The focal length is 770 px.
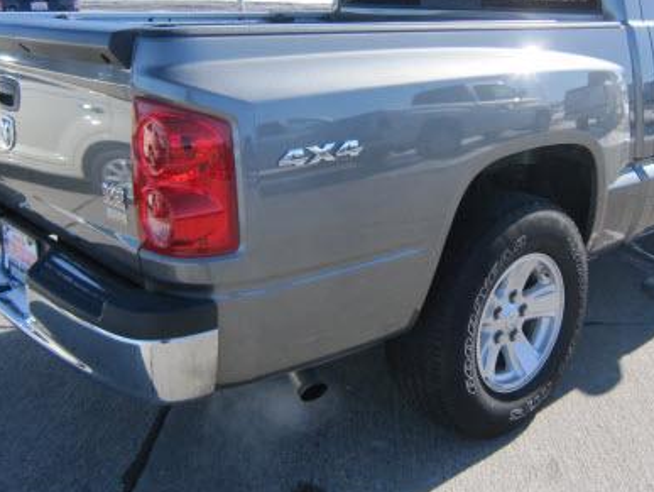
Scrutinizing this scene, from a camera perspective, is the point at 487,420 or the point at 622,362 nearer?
the point at 487,420

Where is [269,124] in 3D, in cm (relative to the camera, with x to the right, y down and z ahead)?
(-14, -30, 193)

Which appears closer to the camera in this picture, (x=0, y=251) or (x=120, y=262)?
(x=120, y=262)

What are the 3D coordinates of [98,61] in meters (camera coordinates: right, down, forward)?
(-0.59, -0.48, 2.04)

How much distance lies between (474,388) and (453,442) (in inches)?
11.8

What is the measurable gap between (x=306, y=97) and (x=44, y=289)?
931 millimetres

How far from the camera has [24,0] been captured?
15263 millimetres

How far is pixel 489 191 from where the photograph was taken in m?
2.74

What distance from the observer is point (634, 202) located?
317 centimetres

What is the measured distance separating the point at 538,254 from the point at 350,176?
3.30ft

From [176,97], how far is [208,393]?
787mm

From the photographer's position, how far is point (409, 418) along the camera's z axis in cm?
305

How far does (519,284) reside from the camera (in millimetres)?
2795

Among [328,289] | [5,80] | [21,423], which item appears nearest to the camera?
[328,289]

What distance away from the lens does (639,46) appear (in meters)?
2.97

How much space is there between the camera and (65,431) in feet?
9.90

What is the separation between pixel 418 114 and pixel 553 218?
0.81 metres

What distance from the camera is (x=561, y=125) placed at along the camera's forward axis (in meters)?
2.64

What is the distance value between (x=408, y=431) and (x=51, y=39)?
1.84 metres

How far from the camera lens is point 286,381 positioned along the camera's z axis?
336 centimetres

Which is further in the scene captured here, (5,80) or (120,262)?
(5,80)

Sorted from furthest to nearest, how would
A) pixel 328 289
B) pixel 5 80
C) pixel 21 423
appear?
pixel 21 423 > pixel 5 80 > pixel 328 289

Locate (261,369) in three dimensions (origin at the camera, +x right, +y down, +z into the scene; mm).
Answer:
(-178, 339, 2171)
